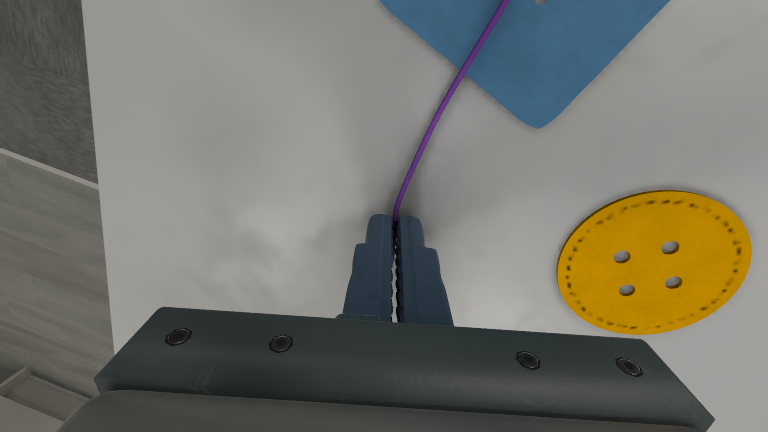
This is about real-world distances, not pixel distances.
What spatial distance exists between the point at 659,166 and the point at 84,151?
4.913 ft

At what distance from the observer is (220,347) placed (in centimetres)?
6.6

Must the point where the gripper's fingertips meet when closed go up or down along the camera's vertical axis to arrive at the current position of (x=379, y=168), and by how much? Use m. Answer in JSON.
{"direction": "up", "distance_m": 0.031}

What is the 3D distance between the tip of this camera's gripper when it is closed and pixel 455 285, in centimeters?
4.6

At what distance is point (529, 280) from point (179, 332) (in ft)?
0.499

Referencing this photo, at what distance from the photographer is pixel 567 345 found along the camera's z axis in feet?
0.239

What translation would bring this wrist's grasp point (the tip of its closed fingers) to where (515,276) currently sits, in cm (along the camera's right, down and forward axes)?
(6.1, 2.2, 0.5)

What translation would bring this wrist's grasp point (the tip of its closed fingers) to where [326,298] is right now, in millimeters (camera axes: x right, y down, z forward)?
(-39, 40, 34)

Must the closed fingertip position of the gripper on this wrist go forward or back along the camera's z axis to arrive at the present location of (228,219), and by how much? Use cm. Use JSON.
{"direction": "forward", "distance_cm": 2.5}

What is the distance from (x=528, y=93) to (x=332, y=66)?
3.24 inches

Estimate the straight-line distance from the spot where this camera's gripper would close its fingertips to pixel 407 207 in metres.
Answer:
0.014

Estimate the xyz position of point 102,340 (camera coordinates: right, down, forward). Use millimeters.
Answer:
(-1279, 566, 1523)

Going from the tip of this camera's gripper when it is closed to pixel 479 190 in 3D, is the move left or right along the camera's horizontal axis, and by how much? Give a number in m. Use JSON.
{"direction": "right", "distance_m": 0.039}

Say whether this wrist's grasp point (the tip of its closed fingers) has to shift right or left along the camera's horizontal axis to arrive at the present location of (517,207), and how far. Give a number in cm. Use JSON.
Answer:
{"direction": "right", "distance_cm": 5.7}

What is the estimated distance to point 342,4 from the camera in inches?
5.32

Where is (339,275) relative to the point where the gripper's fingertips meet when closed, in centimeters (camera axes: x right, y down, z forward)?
(-3.0, 2.5, 2.6)

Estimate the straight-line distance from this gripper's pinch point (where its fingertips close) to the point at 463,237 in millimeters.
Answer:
35

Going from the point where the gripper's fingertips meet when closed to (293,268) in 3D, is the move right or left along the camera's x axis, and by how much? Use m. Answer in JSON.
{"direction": "left", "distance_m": 0.057}

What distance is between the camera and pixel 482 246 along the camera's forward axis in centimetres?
16.6

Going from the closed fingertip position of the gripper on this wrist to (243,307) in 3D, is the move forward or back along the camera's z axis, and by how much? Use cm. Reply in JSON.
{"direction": "forward", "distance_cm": 5.0}
